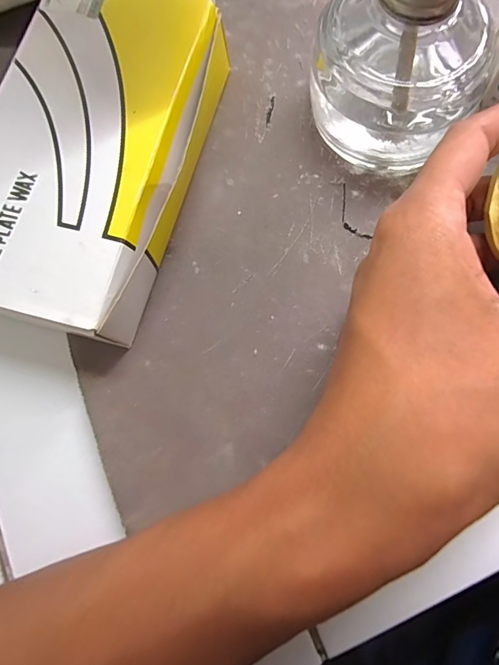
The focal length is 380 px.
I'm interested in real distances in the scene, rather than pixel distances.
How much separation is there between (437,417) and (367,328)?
0.029 m

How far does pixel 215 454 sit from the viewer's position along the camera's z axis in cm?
16.1

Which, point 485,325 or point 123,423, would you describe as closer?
point 485,325

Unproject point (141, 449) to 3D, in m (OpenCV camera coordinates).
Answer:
(-0.043, 0.048, 0.164)

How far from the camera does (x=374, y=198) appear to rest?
0.574ft

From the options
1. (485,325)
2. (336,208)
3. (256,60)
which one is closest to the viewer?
(485,325)

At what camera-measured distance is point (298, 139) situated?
0.187 m

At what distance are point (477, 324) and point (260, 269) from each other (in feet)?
0.343

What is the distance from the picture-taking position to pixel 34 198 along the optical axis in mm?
161

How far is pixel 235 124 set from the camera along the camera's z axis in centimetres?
19.3

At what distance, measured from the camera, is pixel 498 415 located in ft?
0.254

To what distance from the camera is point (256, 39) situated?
202 mm

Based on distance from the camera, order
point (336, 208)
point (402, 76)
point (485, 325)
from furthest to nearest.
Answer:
point (336, 208), point (402, 76), point (485, 325)

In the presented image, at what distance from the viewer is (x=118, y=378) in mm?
173

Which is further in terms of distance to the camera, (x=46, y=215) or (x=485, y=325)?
(x=46, y=215)

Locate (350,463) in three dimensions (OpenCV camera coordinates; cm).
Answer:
(2.3, 3.0, 8.5)

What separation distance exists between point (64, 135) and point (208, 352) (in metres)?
0.105

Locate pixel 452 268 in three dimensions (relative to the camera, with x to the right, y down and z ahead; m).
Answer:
(0.055, -0.017, 0.095)

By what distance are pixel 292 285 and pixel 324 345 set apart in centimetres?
3.1

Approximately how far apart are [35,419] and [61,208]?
3.50 inches

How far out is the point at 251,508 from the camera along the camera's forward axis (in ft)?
0.309

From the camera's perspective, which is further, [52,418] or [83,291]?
[52,418]

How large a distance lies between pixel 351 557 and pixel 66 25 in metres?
0.230
